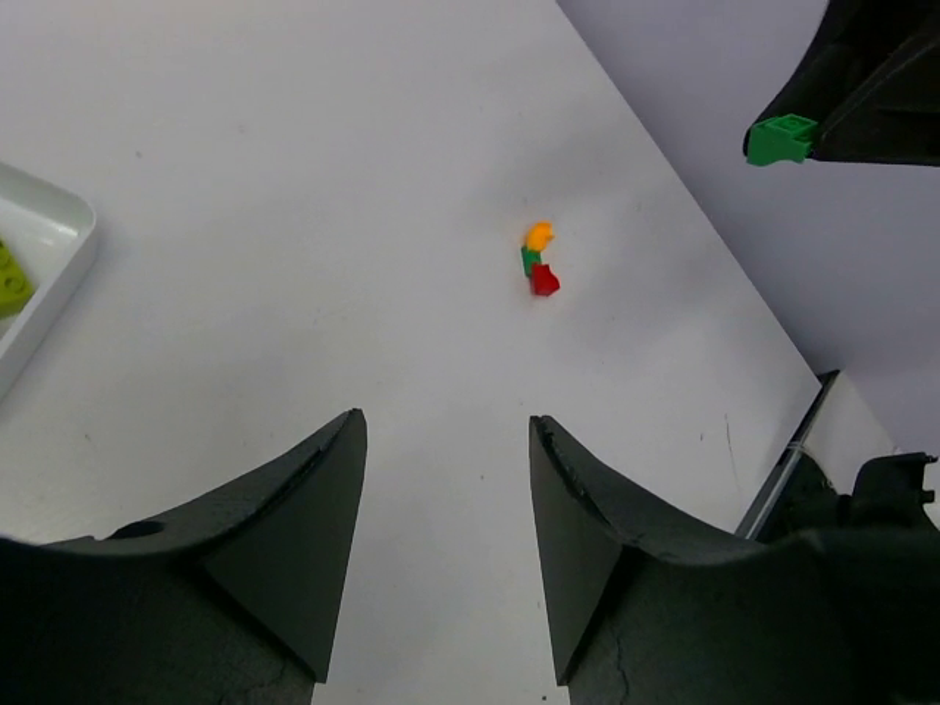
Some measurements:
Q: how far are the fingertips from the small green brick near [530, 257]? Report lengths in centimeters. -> Approximately 42.6 centimeters.
